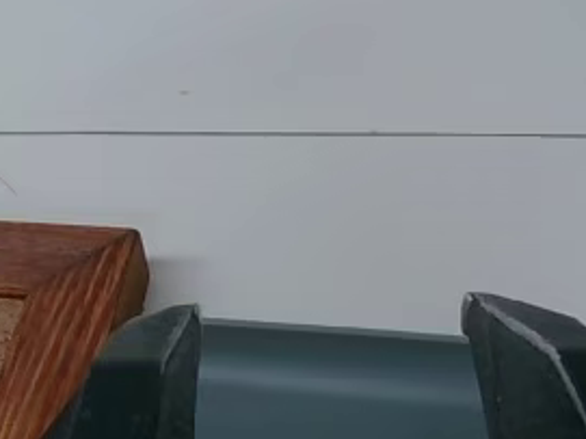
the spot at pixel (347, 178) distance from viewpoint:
0.21 m
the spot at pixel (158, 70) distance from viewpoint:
0.24 m
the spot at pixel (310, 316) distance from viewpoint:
0.18 m
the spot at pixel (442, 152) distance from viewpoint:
0.22 m
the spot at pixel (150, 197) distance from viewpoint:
0.21 m
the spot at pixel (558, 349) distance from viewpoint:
0.08 m
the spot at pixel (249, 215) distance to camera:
0.20 m
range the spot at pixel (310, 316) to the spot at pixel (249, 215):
0.03 m
